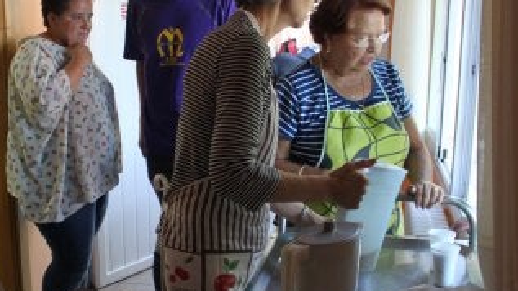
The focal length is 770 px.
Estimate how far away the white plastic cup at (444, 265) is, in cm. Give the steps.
Edge pixels: (446, 242), (446, 287)
Real span: about 10.0 cm
Span in the image = 287 - 242 = 45 px
Distance = focal length * real span / span in the image = 770 * 10.0 / 45 = 171.1 cm
